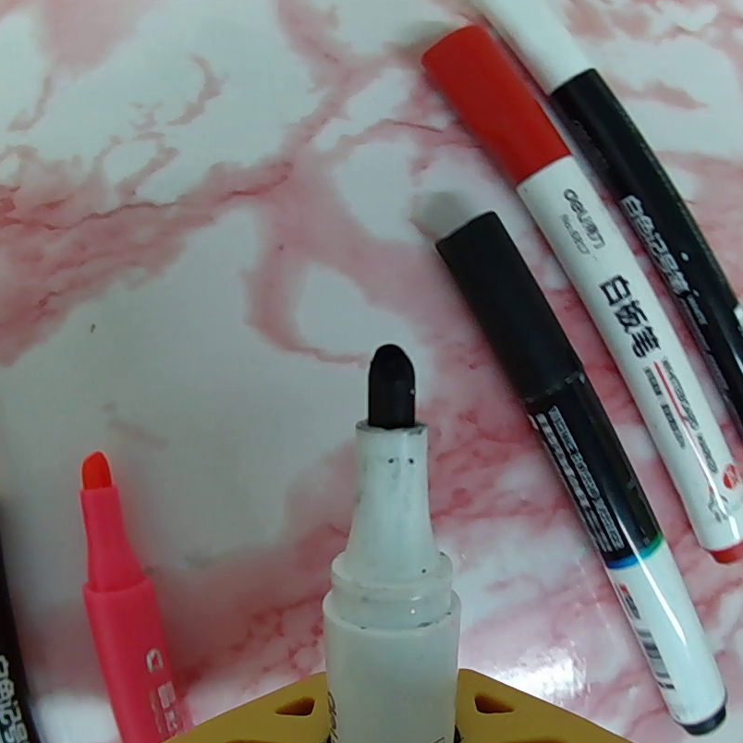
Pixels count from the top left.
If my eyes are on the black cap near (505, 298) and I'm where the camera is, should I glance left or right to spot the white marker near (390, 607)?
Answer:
Left.
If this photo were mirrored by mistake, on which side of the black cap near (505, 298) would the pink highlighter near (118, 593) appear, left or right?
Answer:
Right.
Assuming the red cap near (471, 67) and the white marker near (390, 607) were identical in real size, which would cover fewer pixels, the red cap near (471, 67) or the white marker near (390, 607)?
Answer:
The red cap.
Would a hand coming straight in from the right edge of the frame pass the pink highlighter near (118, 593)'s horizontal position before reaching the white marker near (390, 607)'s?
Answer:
No.
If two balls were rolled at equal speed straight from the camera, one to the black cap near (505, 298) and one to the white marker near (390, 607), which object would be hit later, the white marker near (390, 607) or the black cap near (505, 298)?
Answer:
The black cap.
